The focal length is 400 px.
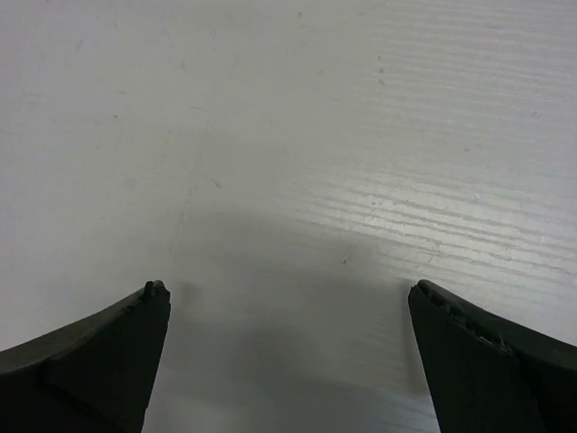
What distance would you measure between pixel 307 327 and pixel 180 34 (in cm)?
13.8

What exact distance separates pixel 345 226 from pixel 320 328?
4.2 cm

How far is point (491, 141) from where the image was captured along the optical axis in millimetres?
153

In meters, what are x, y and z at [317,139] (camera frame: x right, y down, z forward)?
(0.012, -0.032, 0.164)

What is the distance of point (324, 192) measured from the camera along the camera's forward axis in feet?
0.53

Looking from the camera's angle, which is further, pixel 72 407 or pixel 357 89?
pixel 357 89

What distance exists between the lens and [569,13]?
0.15 m

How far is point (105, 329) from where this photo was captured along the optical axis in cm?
9.7

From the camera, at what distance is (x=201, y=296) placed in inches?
6.55

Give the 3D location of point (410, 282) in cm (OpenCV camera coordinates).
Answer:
(4.8, 2.6, 15.3)

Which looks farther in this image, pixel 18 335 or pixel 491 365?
pixel 18 335

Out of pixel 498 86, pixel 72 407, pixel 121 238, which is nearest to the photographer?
pixel 72 407

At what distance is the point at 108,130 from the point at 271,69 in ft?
0.26

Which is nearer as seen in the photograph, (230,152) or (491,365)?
(491,365)

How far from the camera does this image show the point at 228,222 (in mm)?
167

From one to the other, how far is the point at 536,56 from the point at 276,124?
0.344 ft

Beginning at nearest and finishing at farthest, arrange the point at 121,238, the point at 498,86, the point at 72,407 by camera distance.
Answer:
the point at 72,407, the point at 498,86, the point at 121,238

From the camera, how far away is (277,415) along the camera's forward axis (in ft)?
0.52

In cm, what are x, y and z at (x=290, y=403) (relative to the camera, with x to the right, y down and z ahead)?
(0.1, 7.5, 15.6)

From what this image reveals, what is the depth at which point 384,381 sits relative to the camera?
0.15 metres

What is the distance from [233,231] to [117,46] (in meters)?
0.10

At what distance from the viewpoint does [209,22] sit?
0.18m

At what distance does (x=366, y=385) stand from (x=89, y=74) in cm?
18.2
